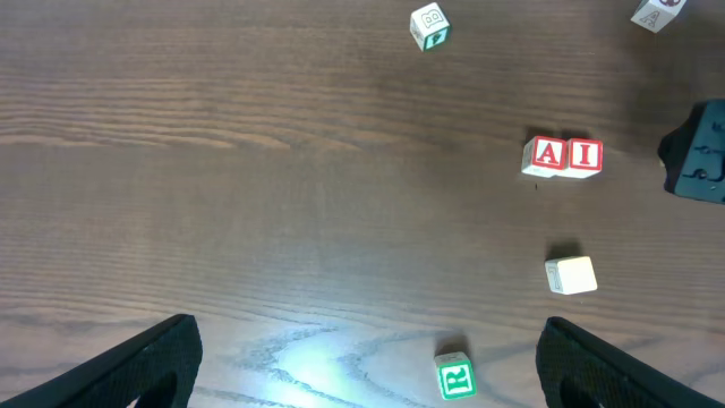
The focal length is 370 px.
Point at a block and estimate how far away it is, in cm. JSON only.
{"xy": [570, 271], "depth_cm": 32.8}
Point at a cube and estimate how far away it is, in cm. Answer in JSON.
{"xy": [457, 379], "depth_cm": 31.7}
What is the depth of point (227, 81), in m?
0.410
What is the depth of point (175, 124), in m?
0.406
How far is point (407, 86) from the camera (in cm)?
39.6
